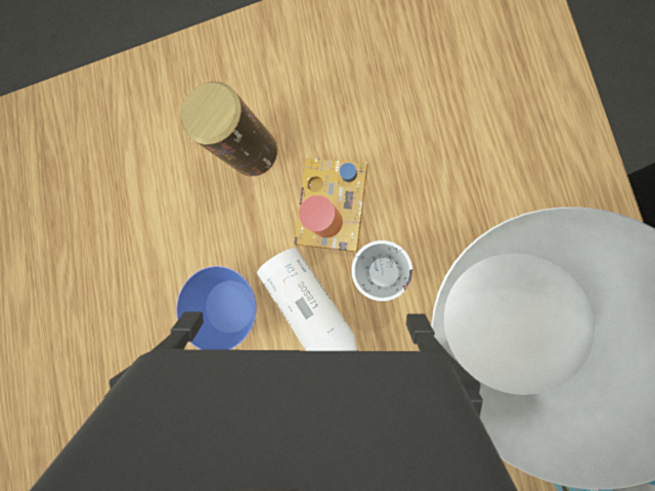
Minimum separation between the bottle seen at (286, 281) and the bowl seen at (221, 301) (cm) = 1.4
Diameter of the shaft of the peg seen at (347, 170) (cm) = 2.0
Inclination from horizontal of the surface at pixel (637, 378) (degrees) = 78
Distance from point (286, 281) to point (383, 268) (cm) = 11.8
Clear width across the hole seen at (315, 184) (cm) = 2.1
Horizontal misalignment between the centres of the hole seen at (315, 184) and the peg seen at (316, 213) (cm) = 5.0
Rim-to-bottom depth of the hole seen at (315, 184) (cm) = 1.1
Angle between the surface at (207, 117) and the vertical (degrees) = 90
